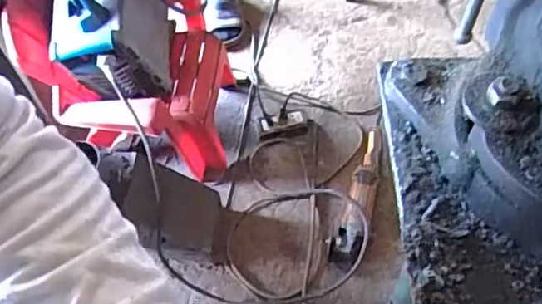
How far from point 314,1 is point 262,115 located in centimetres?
47.1

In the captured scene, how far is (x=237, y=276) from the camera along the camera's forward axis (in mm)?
1298

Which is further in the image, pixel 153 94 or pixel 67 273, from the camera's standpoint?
pixel 153 94

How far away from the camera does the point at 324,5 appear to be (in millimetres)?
1752

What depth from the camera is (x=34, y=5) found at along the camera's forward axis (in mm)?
1129

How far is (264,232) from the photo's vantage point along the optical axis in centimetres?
136.1

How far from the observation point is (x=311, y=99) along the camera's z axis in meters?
1.568

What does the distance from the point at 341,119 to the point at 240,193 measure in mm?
365

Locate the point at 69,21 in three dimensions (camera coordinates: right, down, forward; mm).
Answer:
(-392, -255, 1118)

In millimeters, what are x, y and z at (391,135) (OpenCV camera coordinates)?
(87, -12, 415)

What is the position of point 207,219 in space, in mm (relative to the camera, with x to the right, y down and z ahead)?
(-150, 160, 1359)

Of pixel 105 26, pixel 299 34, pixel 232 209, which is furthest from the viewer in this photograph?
pixel 299 34

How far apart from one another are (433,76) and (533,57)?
0.080m

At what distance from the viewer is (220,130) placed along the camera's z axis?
149.1 cm

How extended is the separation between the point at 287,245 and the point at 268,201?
0.118 m

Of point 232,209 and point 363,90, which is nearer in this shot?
point 232,209

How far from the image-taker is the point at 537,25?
34.9cm

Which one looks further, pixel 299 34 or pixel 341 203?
pixel 299 34

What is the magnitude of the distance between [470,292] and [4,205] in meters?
0.265

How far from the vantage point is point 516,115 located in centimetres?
34.9

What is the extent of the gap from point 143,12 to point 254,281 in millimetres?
632

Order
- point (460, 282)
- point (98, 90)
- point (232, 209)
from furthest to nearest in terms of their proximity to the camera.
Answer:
1. point (232, 209)
2. point (98, 90)
3. point (460, 282)

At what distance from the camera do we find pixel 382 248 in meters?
1.277
